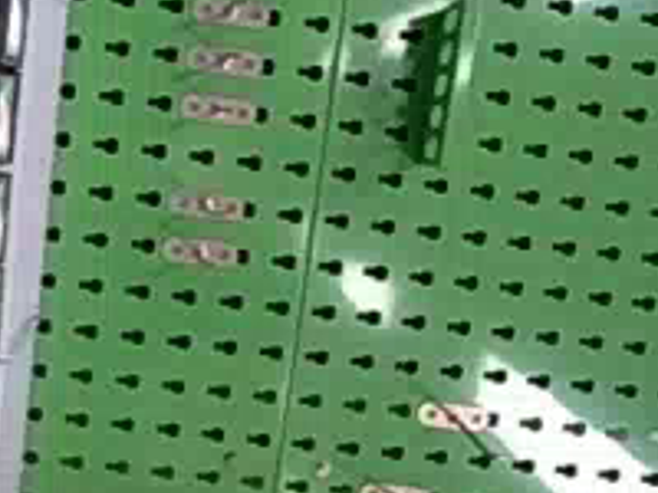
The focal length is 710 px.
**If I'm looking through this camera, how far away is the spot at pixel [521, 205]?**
31.6 inches

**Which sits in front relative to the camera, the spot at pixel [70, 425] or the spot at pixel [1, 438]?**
the spot at pixel [1, 438]

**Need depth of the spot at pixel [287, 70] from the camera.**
28.6 inches

